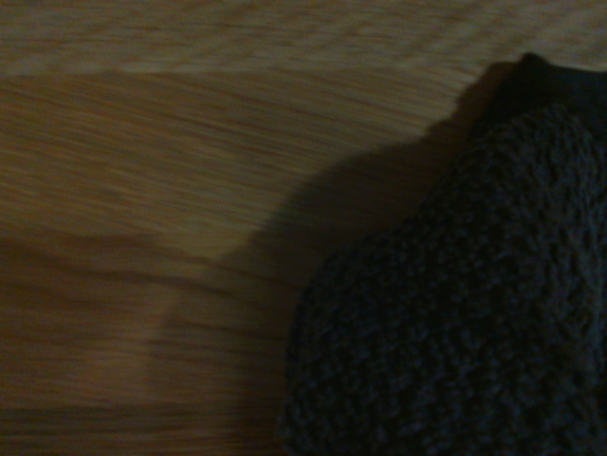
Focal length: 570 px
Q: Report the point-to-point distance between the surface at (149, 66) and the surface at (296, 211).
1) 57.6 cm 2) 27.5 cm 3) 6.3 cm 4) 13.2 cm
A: 3) 6.3 cm
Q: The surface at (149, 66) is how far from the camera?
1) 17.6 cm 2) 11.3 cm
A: 1) 17.6 cm
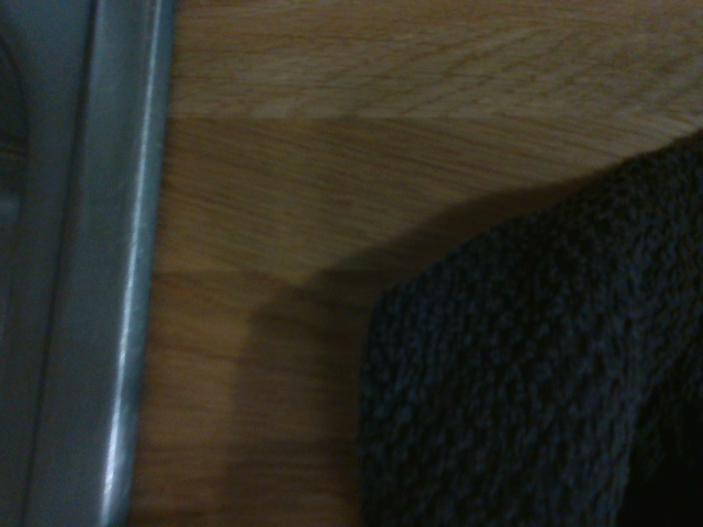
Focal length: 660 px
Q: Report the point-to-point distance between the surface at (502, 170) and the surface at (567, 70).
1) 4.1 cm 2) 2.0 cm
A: 1) 4.1 cm
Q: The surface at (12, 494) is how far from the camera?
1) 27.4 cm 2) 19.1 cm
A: 2) 19.1 cm
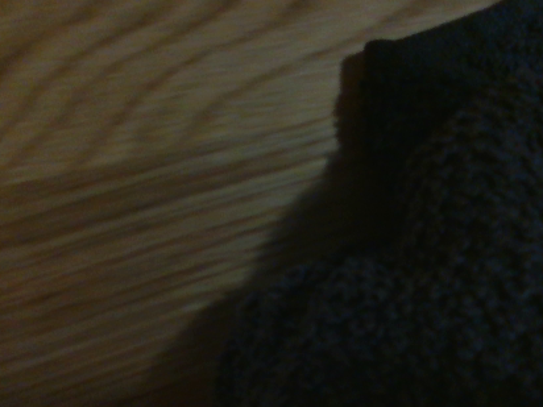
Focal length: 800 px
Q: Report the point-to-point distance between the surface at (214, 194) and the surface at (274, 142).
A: 1.8 cm.
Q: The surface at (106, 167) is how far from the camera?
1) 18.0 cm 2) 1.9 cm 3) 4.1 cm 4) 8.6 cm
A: 1) 18.0 cm
